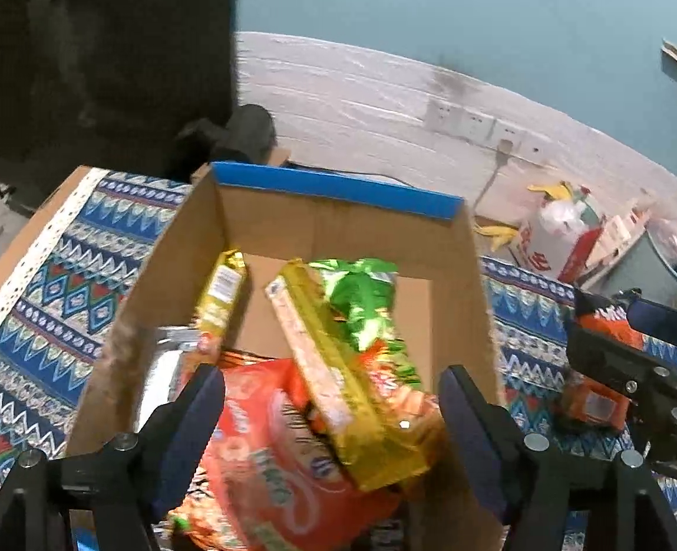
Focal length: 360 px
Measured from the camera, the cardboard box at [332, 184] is twenty-nine centimetres away.
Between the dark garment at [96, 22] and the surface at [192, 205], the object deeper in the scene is the dark garment at [96, 22].
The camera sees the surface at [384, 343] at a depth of twenty-five centimetres.
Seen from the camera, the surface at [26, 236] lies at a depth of thirty-two centimetres.
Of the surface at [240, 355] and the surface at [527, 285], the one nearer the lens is the surface at [240, 355].
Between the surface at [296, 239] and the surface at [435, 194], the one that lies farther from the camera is the surface at [296, 239].
